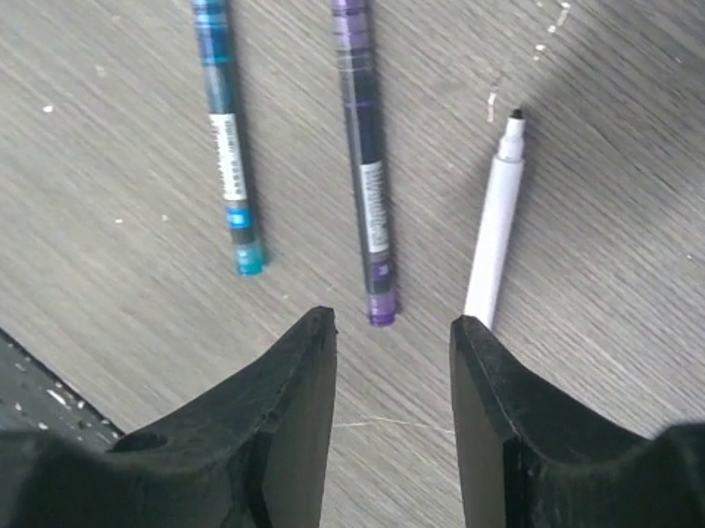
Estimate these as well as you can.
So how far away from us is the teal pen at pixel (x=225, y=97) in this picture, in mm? 209 mm
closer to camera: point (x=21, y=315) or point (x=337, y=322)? point (x=337, y=322)
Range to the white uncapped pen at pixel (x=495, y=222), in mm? 189 mm
